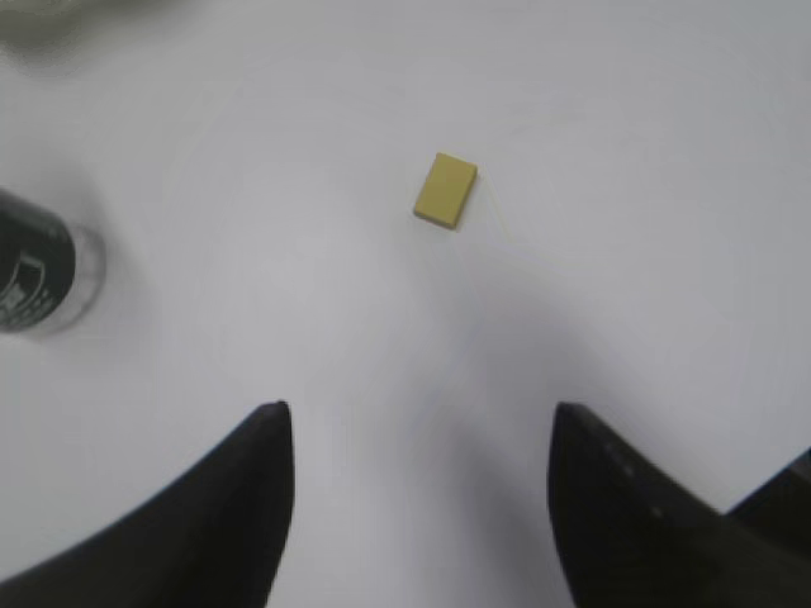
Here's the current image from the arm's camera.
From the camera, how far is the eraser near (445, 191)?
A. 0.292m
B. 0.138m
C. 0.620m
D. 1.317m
A.
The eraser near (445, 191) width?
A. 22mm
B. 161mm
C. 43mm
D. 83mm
A.
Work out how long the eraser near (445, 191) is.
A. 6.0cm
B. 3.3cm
B.
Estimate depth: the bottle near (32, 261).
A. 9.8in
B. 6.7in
A.
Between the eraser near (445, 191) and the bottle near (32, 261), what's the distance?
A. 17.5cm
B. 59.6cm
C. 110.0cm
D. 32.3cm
A.
